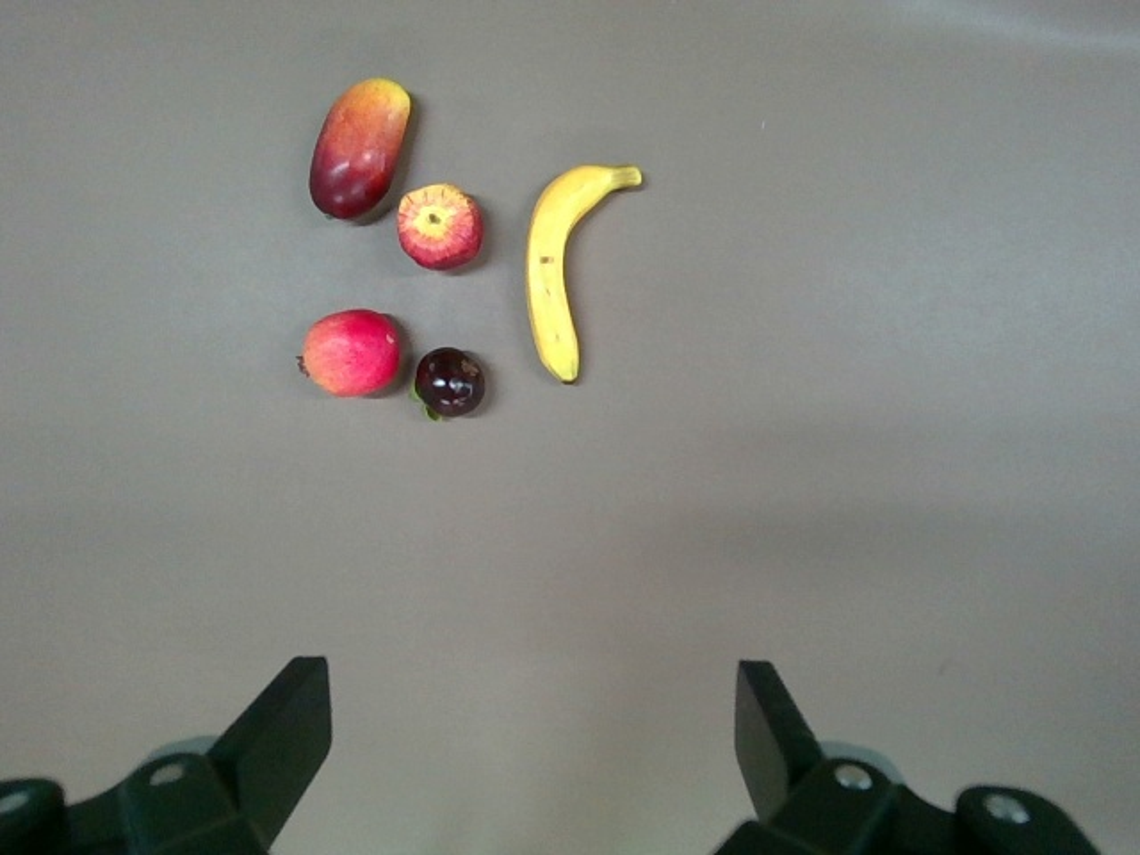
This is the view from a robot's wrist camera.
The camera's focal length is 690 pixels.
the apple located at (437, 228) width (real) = 2.7 inches
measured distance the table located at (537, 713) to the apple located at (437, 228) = 18.1 inches
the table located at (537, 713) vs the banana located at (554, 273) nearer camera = the banana
